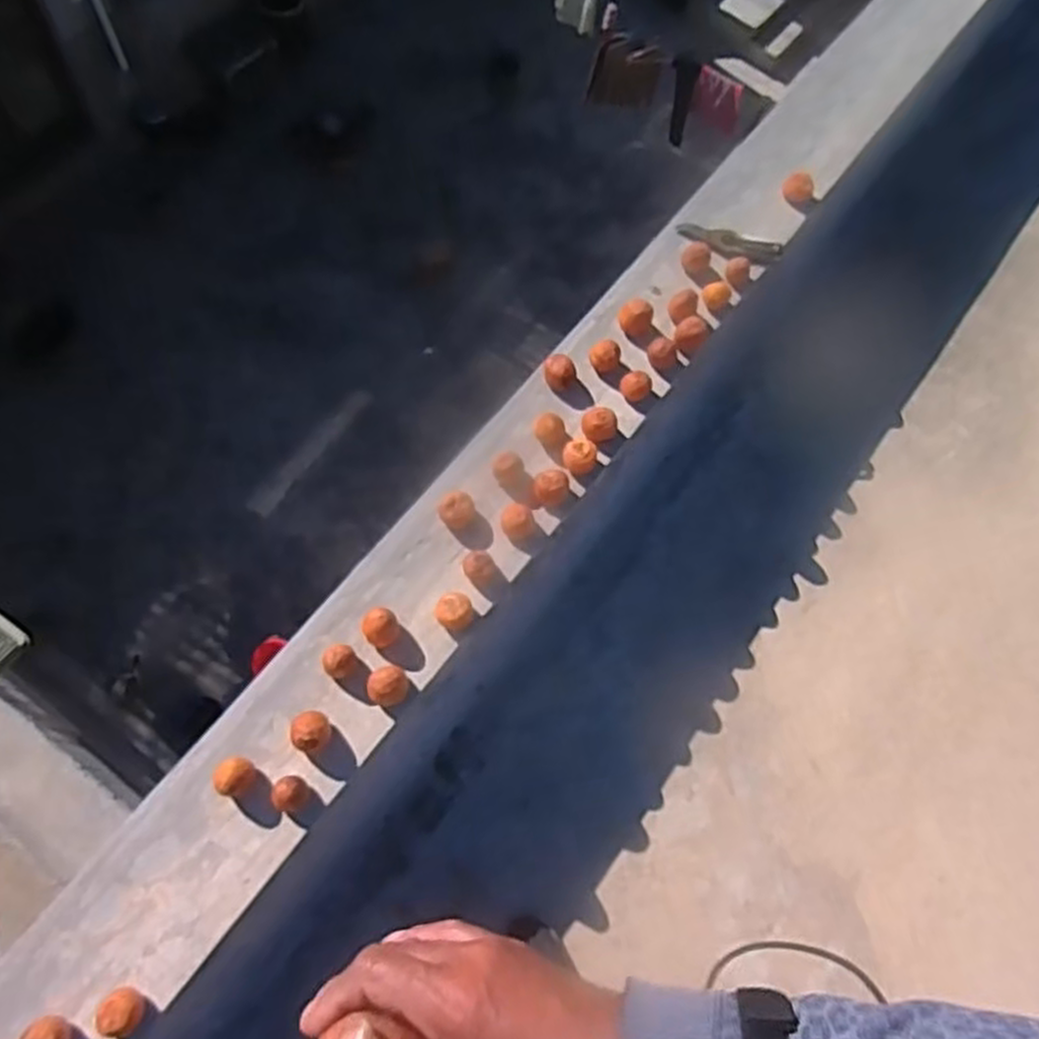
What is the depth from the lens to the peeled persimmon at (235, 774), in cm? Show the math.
Opposite edges: (217, 793), (250, 760)
Actual size across the line of sight ≈ 6.1 cm
Size in pixels = √((250 − 217)² + (793 − 760)²) = 47 px
Focal length ≈ 790 px
Distance = focal length × actual size ÷ size in pixels = 790 × 6.1 ÷ 47 = 102.5 cm
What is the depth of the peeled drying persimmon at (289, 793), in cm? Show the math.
Opposite edges: (289, 775), (289, 815)
Actual size across the line of sight ≈ 5.4 cm
Size in pixels = 815 − 775 = 40 px
Distance = focal length × actual size ÷ size in pixels = 790 × 5.4 ÷ 40 = 106.7 cm
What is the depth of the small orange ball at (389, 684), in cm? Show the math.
Opposite edges: (388, 664), (388, 709)
Actual size across the line of sight ≈ 6.3 cm
Size in pixels = 709 − 664 = 45 px
Distance = focal length × actual size ÷ size in pixels = 790 × 6.3 ÷ 45 = 110.6 cm
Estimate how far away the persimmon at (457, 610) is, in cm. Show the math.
Opposite edges: (434, 613), (476, 613)
Actual size across the line of sight ≈ 6.0 cm
Size in pixels = 476 − 434 = 42 px
Distance = focal length × actual size ÷ size in pixels = 790 × 6.0 ÷ 42 = 112.9 cm
